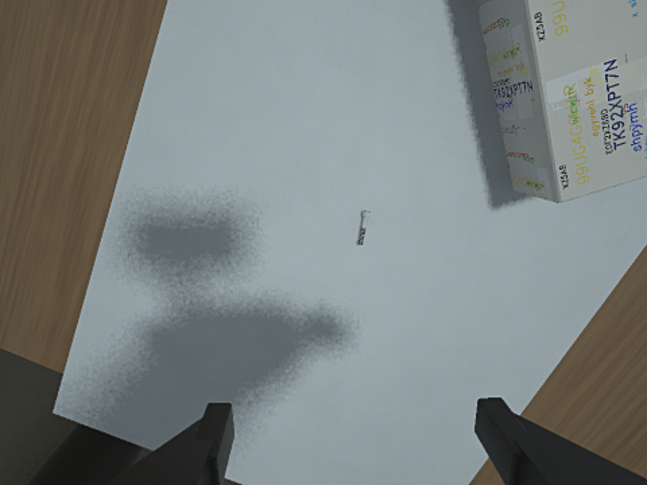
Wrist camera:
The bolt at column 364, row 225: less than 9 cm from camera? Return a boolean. False
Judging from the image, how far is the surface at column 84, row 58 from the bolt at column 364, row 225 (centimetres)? 17.9
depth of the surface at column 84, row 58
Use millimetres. 195
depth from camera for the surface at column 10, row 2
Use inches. 7.4
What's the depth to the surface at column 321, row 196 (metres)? 0.217
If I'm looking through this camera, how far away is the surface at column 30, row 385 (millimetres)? 573
